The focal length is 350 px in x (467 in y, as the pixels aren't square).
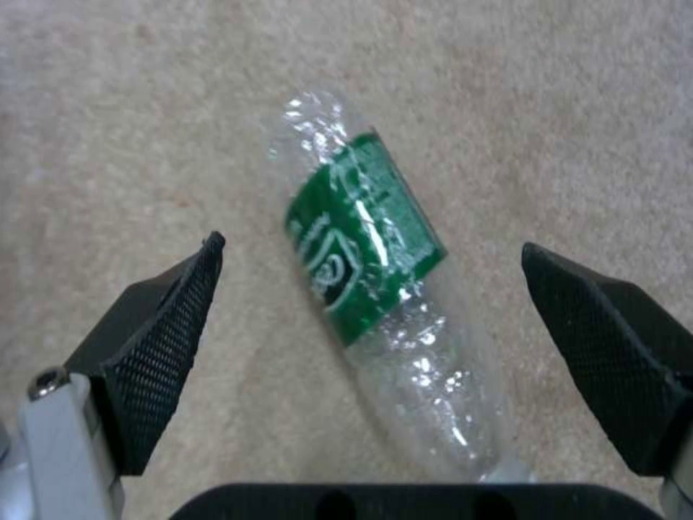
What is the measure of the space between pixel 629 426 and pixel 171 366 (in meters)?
0.109

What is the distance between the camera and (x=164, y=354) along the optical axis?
0.085m

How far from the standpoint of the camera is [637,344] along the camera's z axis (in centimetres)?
7.7

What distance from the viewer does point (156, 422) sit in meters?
0.083

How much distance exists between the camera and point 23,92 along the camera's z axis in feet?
0.709

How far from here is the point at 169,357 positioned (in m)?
0.087

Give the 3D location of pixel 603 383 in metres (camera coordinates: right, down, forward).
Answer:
(0.064, 0.022, 0.087)

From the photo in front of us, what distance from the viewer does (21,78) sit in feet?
0.718

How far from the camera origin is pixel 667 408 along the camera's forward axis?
0.070m

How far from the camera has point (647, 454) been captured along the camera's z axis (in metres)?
0.075

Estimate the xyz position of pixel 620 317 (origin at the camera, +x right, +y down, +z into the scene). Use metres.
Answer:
(0.065, 0.009, 0.083)

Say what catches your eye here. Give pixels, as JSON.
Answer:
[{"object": "crushed clear bottle", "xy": [376, 289]}]
